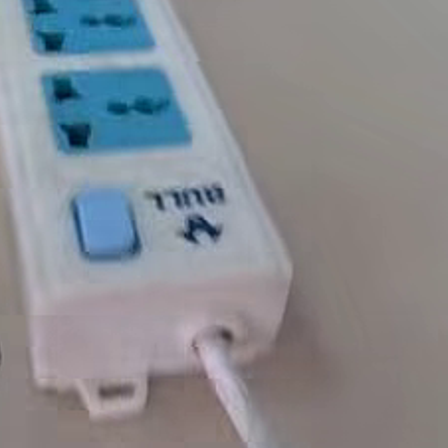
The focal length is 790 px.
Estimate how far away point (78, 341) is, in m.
0.165
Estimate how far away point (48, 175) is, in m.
0.179
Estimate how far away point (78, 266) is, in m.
0.161
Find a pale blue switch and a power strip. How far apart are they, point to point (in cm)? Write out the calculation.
Pale blue switch: at (102, 209), depth ≈ 16.9 cm
Power strip: at (151, 248), depth ≈ 16.6 cm
Gap across the image ≈ 1.4 cm
Depth gap = 16.9 - 16.6 = 0.3 cm
Distance = √(gap across the image² + depth gap²) = √(1.4² + 0.3²) = 1.4 cm
